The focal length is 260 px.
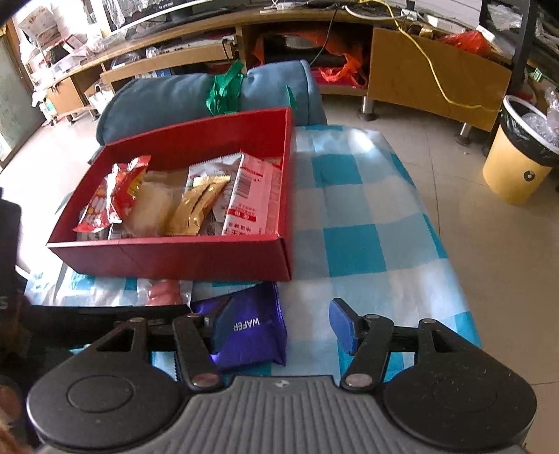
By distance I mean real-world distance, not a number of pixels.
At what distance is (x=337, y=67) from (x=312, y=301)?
761mm

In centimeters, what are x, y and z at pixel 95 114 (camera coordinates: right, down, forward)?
(-112.8, -78.0, 113.1)

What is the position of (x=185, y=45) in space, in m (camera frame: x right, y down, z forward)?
(-0.326, -0.670, 0.647)

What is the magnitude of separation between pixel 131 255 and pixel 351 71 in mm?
789

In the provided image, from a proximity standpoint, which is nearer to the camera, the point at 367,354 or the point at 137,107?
the point at 367,354

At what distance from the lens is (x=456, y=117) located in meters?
0.589

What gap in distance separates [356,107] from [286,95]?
2.164 feet

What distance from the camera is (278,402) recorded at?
49 millimetres

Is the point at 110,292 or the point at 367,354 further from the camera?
the point at 110,292

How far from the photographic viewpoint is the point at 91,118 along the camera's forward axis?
1.187 metres

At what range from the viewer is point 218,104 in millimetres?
328

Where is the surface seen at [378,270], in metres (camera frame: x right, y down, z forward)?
(0.090, 0.026, 0.230)

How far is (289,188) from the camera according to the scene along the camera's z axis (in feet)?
0.709

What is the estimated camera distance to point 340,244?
0.248 m

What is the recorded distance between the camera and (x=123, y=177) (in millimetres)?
226

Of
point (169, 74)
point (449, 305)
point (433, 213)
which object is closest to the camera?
point (449, 305)

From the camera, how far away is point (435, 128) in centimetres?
77.9

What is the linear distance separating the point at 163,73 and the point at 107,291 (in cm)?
97.1

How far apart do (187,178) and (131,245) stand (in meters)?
0.154

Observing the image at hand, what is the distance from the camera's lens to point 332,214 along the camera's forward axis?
267 mm

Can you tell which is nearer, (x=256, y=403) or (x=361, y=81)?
(x=256, y=403)

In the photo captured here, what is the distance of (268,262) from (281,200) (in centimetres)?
4.8

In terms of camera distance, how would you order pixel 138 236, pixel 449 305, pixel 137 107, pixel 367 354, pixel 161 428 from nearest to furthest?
pixel 161 428 < pixel 367 354 < pixel 449 305 < pixel 138 236 < pixel 137 107
